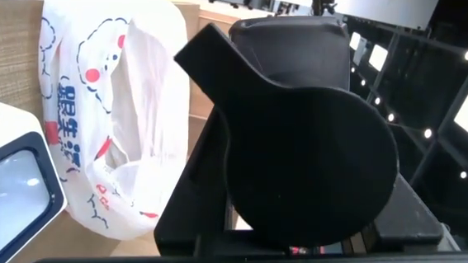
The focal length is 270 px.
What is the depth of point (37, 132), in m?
0.212
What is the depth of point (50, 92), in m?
0.271
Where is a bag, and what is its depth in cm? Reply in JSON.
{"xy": [114, 165], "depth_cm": 43.2}
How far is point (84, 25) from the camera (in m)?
0.257
